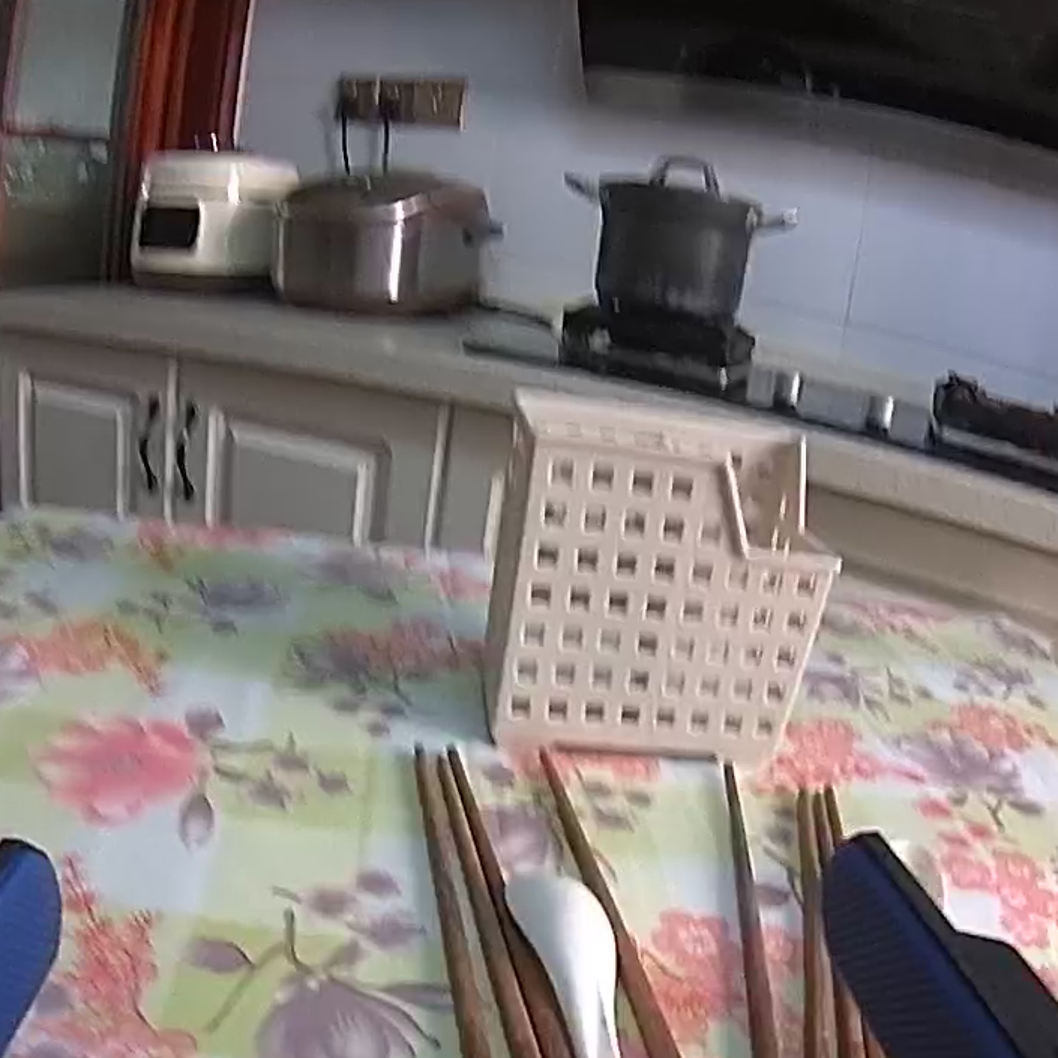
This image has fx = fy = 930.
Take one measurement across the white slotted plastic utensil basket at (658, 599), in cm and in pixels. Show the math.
Physical span ≈ 16.5 cm
Edge pixels: (641, 751), (686, 415)
Apparent span = √((686 - 641)² + (751 - 415)²) = 339 px
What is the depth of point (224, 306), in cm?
122.8
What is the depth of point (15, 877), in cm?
10.0
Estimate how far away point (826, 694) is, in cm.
51.4
